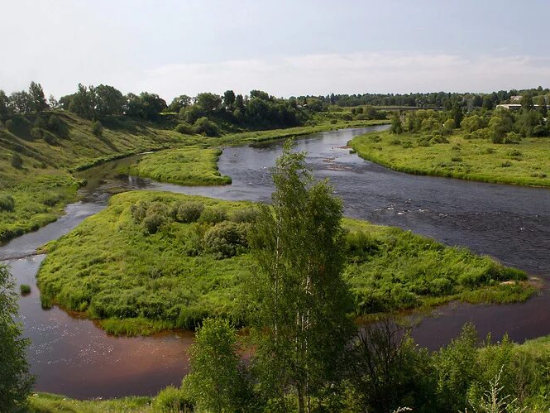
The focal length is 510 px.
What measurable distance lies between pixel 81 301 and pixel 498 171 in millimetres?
57739

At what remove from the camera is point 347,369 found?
667 inches

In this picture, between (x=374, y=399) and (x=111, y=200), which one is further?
(x=111, y=200)

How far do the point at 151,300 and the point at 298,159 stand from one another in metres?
17.9

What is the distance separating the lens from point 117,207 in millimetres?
51889

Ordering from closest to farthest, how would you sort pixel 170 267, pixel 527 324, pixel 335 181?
pixel 527 324, pixel 170 267, pixel 335 181

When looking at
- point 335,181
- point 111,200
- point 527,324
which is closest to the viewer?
point 527,324

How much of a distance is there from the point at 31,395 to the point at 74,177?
64.4 m

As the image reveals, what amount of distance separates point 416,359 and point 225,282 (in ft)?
50.1

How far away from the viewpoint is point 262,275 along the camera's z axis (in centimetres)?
1568

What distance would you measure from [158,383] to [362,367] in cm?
1011

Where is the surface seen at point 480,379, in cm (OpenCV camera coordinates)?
(673, 565, 1683)

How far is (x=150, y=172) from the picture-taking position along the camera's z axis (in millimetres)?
77716

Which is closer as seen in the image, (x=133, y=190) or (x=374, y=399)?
(x=374, y=399)

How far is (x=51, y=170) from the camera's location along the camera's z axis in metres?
78.3

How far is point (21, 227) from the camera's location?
47370 millimetres

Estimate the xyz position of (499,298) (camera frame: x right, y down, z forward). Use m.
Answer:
(12.84, 5.25, 29.44)

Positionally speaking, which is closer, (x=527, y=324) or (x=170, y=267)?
(x=527, y=324)

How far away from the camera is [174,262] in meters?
34.7

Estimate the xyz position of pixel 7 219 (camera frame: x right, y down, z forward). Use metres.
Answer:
(-26.43, 1.32, 50.01)

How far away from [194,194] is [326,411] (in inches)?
1867

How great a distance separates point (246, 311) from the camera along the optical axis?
1623 cm

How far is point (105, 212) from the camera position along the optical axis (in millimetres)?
50935
